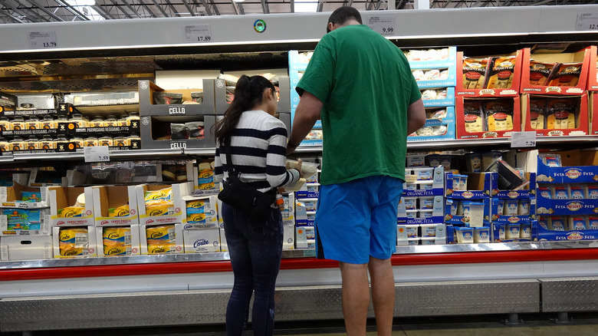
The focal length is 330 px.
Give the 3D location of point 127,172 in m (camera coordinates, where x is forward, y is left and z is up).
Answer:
(2.76, 1.43, -0.04)

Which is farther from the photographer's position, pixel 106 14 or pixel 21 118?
pixel 106 14

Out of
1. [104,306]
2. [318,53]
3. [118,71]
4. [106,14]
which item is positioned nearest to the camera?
[318,53]

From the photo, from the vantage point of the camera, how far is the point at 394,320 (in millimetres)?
2268

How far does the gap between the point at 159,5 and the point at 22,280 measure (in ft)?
36.4

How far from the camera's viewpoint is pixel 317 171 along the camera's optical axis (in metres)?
2.26

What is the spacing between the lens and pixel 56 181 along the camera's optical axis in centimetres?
259

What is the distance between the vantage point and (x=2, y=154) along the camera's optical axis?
228 cm

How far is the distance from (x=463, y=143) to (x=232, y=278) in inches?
72.2

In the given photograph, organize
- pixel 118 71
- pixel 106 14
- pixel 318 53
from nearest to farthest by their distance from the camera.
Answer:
pixel 318 53
pixel 118 71
pixel 106 14

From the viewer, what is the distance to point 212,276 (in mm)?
2178

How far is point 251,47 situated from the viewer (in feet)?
7.90

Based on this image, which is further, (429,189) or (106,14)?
(106,14)

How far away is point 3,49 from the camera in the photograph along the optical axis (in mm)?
2158

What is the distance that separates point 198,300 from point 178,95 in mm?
1430

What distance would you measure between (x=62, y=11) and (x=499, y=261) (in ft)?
48.0

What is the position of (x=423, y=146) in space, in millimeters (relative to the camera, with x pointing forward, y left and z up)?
(2281, -858, 150)

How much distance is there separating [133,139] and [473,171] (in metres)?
2.55

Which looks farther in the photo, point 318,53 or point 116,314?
point 116,314

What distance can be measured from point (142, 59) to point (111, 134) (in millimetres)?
630

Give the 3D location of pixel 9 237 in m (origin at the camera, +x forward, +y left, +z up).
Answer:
(2.33, 2.04, -0.49)

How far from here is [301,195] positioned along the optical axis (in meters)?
2.36

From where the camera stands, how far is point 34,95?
260cm
